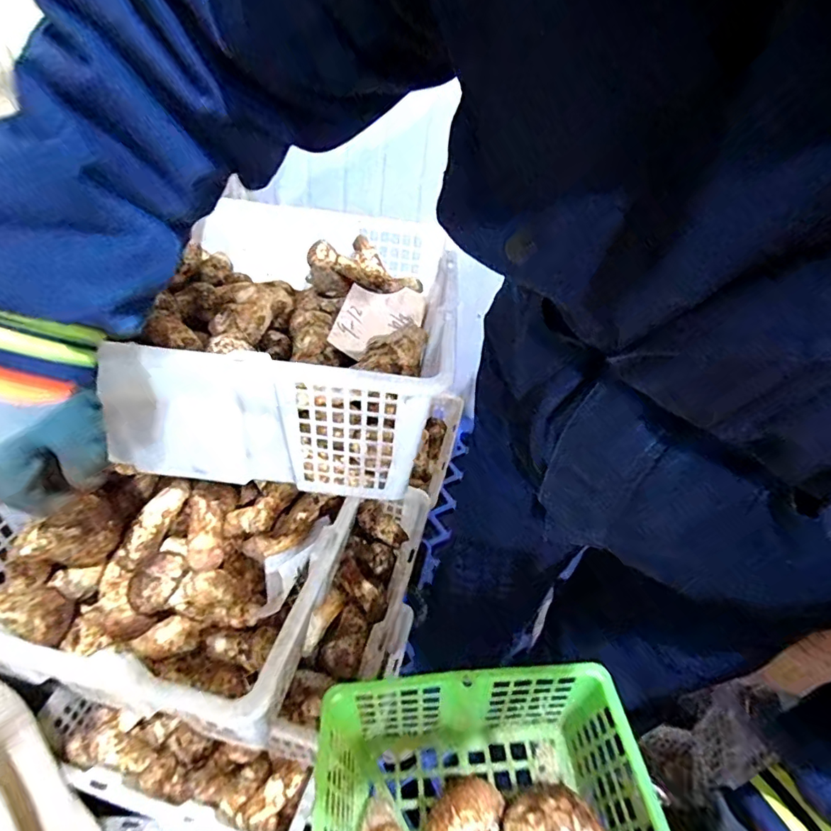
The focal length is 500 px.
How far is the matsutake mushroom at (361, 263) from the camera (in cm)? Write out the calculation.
Edges: (311, 286), (419, 280)
Actual span: about 13.5 cm
Span in the image = sqrt((419 - 311)^2 + (286 - 280)^2) = 108 px
Depth = focal length * actual span / span in the image = 500 * 13.5 / 108 = 62.5 cm
